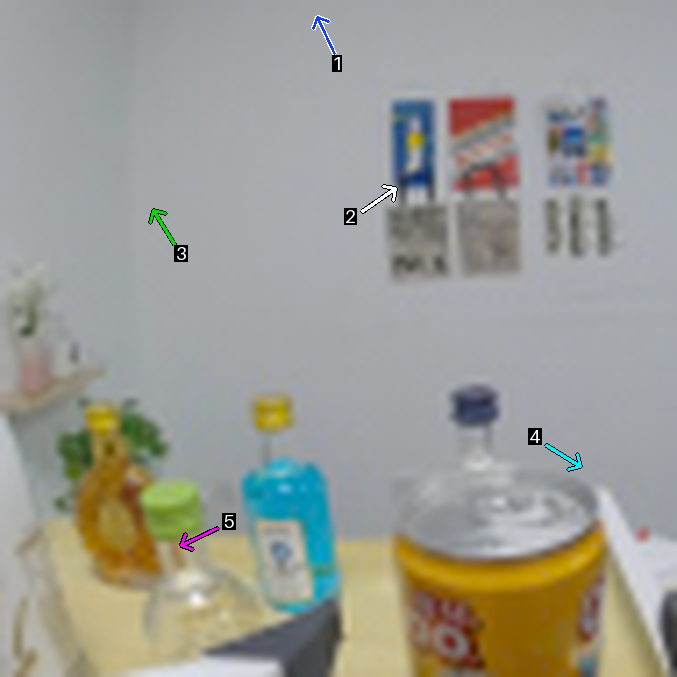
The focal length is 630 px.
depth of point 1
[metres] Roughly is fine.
1.9m
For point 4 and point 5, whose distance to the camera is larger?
point 4
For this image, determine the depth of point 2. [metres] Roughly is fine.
1.9m
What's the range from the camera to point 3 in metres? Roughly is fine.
2.1m
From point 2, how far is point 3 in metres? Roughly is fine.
0.9m
